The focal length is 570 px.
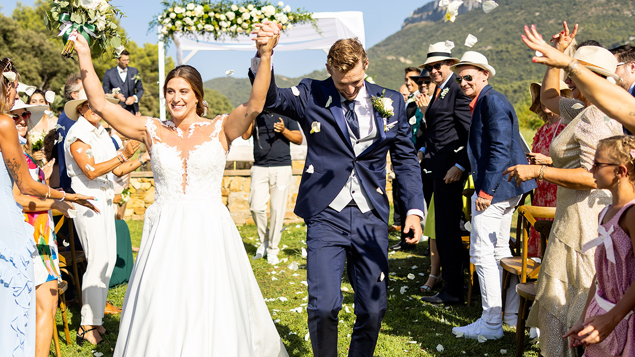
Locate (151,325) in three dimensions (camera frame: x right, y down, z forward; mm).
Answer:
(-1057, 935, 3568)

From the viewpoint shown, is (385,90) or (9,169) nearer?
(9,169)

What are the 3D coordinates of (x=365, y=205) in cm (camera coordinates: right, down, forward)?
(32, 19, 405)

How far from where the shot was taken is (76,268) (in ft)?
18.7

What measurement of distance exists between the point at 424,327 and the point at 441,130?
2326 mm

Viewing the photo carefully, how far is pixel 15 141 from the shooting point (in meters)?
3.43

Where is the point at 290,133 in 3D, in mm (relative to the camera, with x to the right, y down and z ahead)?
(-388, -644, 8133)

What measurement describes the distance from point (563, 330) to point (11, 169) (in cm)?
377

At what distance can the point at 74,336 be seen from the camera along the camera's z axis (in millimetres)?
5584

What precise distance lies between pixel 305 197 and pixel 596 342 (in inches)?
78.0

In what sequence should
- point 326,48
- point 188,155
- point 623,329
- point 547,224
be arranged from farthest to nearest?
point 326,48, point 547,224, point 188,155, point 623,329

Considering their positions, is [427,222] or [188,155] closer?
[188,155]

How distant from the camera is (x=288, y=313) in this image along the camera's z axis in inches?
248

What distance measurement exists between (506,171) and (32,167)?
3.89m

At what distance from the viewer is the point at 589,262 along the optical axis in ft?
12.8

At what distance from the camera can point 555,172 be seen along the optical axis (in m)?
4.03

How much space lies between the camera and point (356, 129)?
4.07m

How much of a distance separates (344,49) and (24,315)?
2.71 meters

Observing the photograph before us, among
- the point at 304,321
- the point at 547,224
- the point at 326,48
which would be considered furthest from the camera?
the point at 326,48

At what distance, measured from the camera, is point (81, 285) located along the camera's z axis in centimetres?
567

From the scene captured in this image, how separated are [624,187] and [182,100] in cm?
270

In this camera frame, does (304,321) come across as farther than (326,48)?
No

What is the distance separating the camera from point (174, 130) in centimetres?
393
